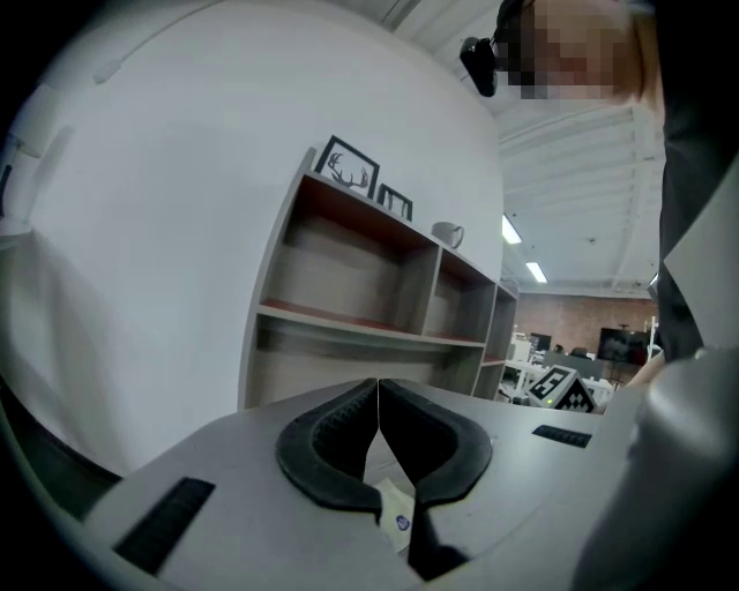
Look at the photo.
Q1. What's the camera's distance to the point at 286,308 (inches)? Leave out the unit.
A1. 9.8

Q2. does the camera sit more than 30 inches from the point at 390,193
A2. No.

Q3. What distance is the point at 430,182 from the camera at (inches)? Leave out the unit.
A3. 20.6

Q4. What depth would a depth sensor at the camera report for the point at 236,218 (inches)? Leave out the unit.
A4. 11.0

